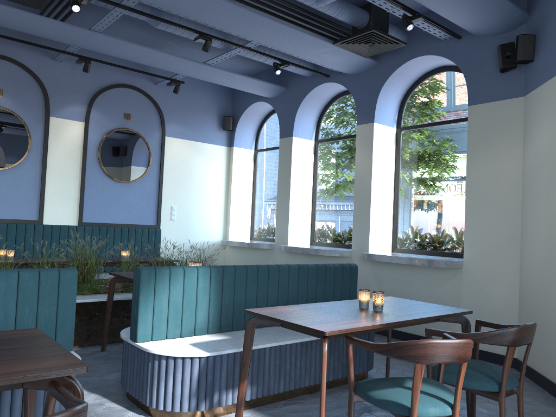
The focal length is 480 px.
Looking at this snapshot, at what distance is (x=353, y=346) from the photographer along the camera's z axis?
3.95 m

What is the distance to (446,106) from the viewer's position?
19.7ft

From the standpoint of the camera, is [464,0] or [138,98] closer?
[464,0]

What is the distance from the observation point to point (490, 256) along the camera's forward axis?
4959 millimetres

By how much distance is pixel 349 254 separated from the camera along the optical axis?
6381 millimetres

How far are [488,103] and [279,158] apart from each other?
341 centimetres

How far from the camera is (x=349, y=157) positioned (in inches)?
283

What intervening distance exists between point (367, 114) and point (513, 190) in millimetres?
2197

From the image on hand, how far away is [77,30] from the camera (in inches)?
220

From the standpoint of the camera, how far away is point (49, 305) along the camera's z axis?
2844 mm

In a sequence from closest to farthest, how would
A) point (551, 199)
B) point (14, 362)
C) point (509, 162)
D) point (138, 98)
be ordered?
point (14, 362), point (551, 199), point (509, 162), point (138, 98)

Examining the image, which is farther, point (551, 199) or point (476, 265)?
point (476, 265)

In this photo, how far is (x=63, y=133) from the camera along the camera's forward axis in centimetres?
695

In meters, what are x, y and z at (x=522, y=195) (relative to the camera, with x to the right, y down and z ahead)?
(2.40, -0.13, 4.74)

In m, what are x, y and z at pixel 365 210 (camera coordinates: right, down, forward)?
(1.13, 0.02, 6.27)

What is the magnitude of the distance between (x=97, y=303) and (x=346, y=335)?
124 inches

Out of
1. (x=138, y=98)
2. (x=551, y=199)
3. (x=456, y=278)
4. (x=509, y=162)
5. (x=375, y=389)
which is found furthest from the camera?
(x=138, y=98)

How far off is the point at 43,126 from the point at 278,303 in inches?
187

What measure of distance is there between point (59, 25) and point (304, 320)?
469 centimetres

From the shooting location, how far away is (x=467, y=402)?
3.28 m

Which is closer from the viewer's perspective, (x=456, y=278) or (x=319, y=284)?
(x=319, y=284)

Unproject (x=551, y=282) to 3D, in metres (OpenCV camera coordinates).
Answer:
(2.31, 0.62, 4.07)

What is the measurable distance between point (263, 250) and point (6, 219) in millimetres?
3722
